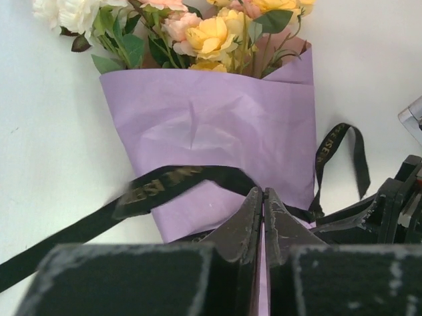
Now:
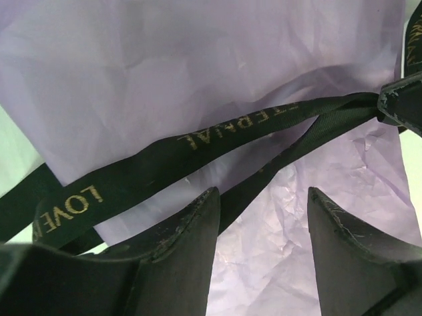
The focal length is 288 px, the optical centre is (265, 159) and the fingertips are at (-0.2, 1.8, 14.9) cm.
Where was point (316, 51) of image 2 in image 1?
[274, 156]
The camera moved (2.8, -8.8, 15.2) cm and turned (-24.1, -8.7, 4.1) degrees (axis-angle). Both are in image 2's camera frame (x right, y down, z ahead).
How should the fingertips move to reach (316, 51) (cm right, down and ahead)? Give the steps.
In image 1: (274, 156)
Lens distortion: small
With the camera's turn undone = (274, 156) rotated by (24.1, 8.7, -4.1) degrees = (317, 23)
Parallax in y = 23 - 51 = -28 px
Pixels from centre = 23 - 159 = -136 px
Depth = (focal length × move down - pixels from centre × move ahead) / parallax = (288 × (-8.8) - (-136) × 15.2) / (-28) = (-2534.4 - (-2067.2)) / (-28) = -467.2 / (-28) = 16.7 cm
Right of the camera = (x - centre x) × depth / focal length = (316 - 265) × 16.7 / 288 = 3.0 cm
Down from the camera = (y - centre y) × depth / focal length = (51 - 159) × 16.7 / 288 = -6.3 cm
Offset = (right, down, depth) - fingertips = (3.0, -6.3, 16.7) - (-0.2, 1.8, 14.9) = (3.2, -8.1, 1.8) cm
Would the fingertips close on that exact spot? no
